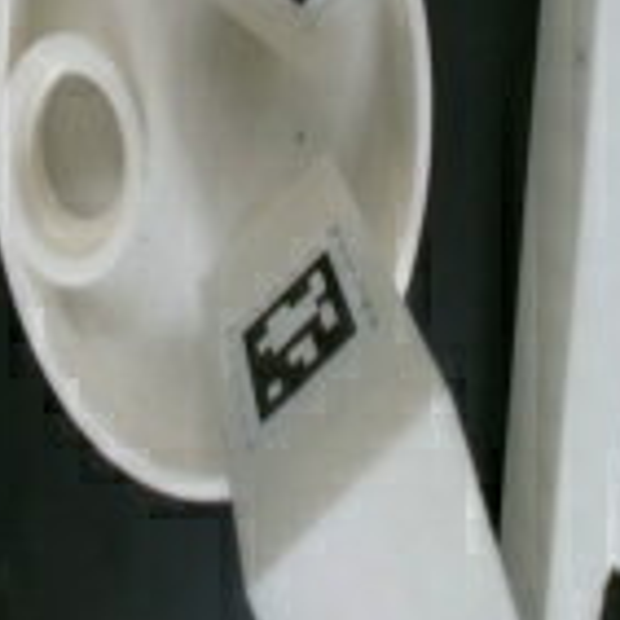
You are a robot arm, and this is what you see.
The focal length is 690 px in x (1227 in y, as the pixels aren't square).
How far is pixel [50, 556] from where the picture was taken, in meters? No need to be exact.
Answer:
0.19 m
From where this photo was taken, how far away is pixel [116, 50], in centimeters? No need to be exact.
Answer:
17 cm
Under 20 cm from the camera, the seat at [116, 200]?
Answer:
Yes
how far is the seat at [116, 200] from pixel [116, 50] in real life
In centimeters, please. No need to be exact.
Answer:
2 cm
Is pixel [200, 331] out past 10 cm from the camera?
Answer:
Yes
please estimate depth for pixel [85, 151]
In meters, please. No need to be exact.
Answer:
0.17 m
